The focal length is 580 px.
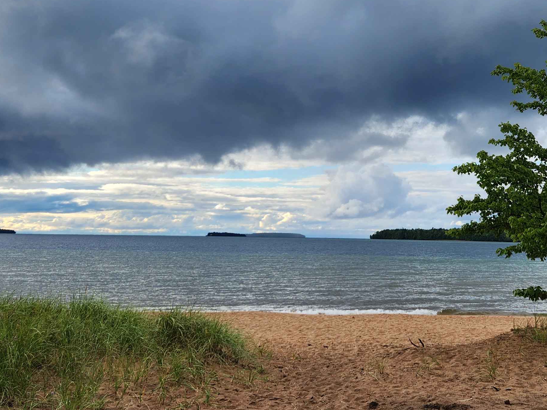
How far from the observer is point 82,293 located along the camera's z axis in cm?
1568

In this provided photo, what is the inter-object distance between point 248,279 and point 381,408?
140ft

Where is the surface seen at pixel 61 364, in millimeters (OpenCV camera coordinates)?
(-3322, 2513, 10037)

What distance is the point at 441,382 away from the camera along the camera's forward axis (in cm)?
1008

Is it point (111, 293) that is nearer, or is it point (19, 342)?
point (19, 342)

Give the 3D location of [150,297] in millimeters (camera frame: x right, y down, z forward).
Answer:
(-6867, 5277, 35309)

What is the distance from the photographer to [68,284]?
43.4m

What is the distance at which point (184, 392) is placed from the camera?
9527 millimetres

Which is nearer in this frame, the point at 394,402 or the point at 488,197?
the point at 394,402

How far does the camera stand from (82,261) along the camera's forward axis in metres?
77.4

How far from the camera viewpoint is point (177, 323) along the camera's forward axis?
39.6 feet

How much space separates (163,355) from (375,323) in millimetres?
12201

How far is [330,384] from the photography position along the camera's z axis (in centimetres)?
1029

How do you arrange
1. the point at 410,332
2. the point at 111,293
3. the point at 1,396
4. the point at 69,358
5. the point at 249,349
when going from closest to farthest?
the point at 1,396 < the point at 69,358 < the point at 249,349 < the point at 410,332 < the point at 111,293

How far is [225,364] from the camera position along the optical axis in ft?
36.8

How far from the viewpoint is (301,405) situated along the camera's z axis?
9.00 meters

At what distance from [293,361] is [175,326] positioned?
2.55 meters

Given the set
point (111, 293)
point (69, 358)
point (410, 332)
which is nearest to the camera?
point (69, 358)

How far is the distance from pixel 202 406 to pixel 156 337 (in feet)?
10.0

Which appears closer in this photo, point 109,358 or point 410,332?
point 109,358

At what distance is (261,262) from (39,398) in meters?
72.3

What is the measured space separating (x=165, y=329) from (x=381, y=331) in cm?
834

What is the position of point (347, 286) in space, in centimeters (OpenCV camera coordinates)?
(589, 616, 4465)
